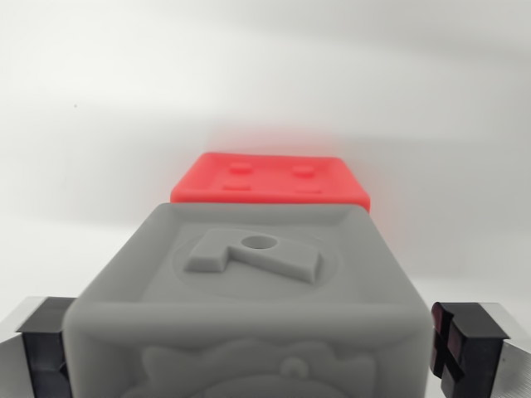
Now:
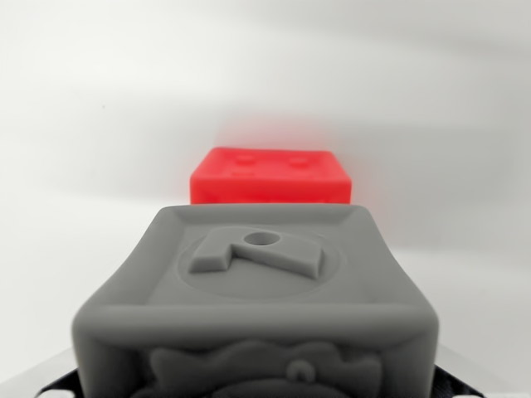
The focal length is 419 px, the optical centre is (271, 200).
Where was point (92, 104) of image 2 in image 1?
[62, 102]
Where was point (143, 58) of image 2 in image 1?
[121, 48]
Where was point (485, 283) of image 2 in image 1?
[516, 308]
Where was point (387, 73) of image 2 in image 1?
[407, 66]
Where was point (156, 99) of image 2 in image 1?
[137, 96]
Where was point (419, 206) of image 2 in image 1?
[442, 220]
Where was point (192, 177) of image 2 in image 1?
[174, 192]
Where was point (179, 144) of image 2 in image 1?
[164, 149]
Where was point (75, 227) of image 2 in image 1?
[46, 244]
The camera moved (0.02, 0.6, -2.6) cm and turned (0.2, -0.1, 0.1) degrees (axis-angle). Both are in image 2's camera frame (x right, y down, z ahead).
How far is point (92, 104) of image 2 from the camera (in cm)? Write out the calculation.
Same point in image 1: (62, 102)
Lens distortion: small
Corrected for the turn = (62, 102) rotated by (-0.2, 0.1, -0.1) degrees = (63, 104)
Shift in x = 63 − 92 = -29 px
Pixels from centre = 63 − 271 = -208 px
Depth = (focal length × move right − pixels from centre × move ahead) ÷ shift = (419 × 0.02 − (-208) × (-2.6)) ÷ (-29) = (8.38 − 540.8) ÷ (-29) = -532.42 ÷ (-29) = 18.4 cm
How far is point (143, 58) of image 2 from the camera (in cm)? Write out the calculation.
Same point in image 1: (121, 48)
Lens distortion: small
Corrected for the turn = (121, 48) rotated by (-0.2, 0.1, -0.1) degrees = (122, 50)
Shift in x = 122 − 143 = -21 px
Pixels from centre = 122 − 271 = -149 px
Depth = (focal length × move right − pixels from centre × move ahead) ÷ shift = (419 × 0.02 − (-149) × (-2.6)) ÷ (-21) = (8.38 − 387.4) ÷ (-21) = -379.02 ÷ (-21) = 18.0 cm
